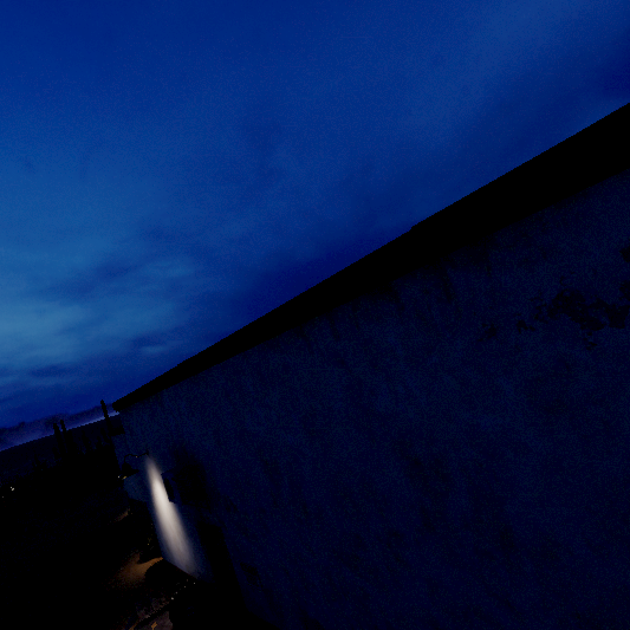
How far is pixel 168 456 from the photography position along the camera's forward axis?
26.5ft

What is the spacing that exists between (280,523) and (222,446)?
149 cm

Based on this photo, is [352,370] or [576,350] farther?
[352,370]

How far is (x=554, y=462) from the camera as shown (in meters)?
2.34

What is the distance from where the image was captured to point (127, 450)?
17.7 m

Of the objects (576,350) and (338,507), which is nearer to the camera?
(576,350)

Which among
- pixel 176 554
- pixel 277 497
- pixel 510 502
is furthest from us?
pixel 176 554

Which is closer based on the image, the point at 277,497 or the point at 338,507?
the point at 338,507

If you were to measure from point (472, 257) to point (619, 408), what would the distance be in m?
1.17

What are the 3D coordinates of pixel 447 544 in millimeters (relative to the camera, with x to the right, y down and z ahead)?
(1086, 1877, 3094)

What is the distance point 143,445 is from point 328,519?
6.67m

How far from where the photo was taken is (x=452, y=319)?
104 inches

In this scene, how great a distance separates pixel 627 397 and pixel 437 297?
1204 millimetres

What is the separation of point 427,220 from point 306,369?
6.83 ft

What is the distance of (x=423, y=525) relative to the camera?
3.24 m

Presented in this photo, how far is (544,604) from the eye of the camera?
102 inches

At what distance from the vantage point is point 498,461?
8.58ft

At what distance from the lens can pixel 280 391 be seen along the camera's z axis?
445 cm

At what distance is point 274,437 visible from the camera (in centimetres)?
475

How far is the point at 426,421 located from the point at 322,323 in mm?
1305

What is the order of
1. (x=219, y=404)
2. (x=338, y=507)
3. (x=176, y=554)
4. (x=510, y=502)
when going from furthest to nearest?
(x=176, y=554), (x=219, y=404), (x=338, y=507), (x=510, y=502)

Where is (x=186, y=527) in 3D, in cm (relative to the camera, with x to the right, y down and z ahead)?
(-271, 450, 814)

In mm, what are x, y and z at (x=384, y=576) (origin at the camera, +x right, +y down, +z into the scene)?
(691, 2574, 3748)
